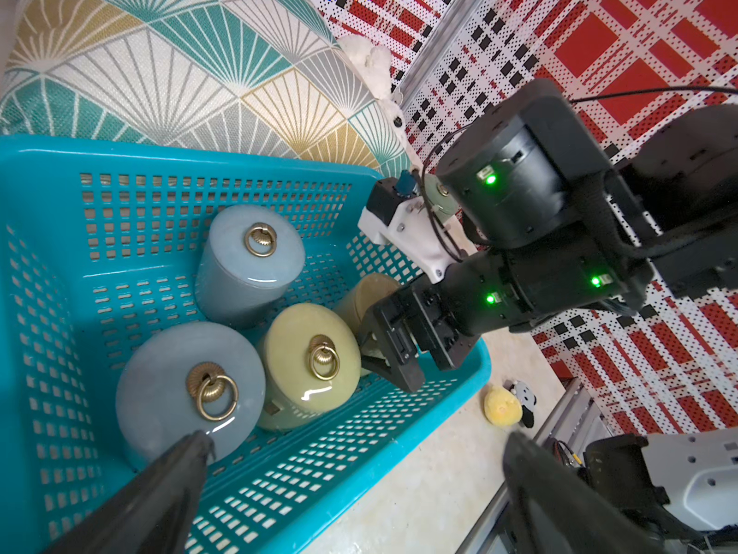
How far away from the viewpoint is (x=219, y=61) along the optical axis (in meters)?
0.246

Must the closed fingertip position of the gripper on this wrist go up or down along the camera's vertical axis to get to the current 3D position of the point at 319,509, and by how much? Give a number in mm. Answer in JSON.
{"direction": "down", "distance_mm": 70}

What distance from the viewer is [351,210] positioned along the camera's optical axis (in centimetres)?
40.1

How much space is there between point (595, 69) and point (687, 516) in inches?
24.82

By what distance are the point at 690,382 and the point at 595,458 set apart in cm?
34.8

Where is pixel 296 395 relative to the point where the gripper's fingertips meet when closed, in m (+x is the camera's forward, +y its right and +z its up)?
(0.113, -0.044, -0.026)

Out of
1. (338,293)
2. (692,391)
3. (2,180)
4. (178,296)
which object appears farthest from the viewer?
(692,391)

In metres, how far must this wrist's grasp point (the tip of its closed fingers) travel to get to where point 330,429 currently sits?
0.216

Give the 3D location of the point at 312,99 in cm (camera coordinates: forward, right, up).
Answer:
(31.2, -5.8, 16.9)

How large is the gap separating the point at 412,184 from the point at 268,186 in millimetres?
142

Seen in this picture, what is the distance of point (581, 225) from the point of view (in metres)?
0.172

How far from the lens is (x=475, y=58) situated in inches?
28.05

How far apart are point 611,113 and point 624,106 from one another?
0.019 metres

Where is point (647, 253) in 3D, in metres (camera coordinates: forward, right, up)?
(0.152, 0.129, 0.010)

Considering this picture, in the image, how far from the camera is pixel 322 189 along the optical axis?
1.137 feet

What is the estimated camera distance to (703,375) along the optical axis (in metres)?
0.540

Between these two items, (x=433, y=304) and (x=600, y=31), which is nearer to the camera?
(x=433, y=304)

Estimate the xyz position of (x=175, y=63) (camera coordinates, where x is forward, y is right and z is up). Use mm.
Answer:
(222, -146, 150)

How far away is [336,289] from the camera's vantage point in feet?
1.305

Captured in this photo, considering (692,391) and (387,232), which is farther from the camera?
(692,391)

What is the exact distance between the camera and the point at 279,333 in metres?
0.223

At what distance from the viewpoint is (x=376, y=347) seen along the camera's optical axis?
0.270 meters

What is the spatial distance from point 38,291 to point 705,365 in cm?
83.5

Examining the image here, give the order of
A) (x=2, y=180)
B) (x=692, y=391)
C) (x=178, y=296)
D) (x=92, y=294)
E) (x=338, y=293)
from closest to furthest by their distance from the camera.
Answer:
(x=2, y=180), (x=92, y=294), (x=178, y=296), (x=338, y=293), (x=692, y=391)

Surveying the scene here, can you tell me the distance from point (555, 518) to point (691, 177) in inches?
6.58

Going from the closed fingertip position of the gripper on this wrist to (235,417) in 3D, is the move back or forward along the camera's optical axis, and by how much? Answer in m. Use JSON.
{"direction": "forward", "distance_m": 0.082}

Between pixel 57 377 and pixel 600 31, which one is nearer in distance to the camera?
pixel 57 377
